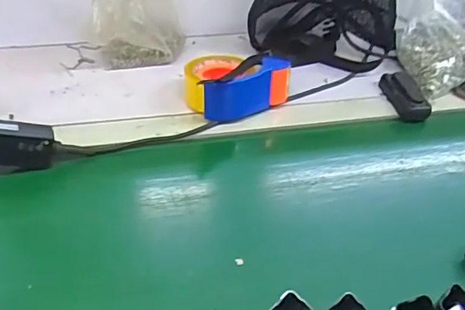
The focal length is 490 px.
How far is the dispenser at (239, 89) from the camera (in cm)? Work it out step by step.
Edges: (185, 91), (288, 87)
Physical span: about 15.7 cm
Span in pixels = sqrt((288 - 185)^2 + (91 - 87)^2) = 103 px
Depth = focal length * physical span / span in pixels = 490 * 15.7 / 103 = 74.7 cm
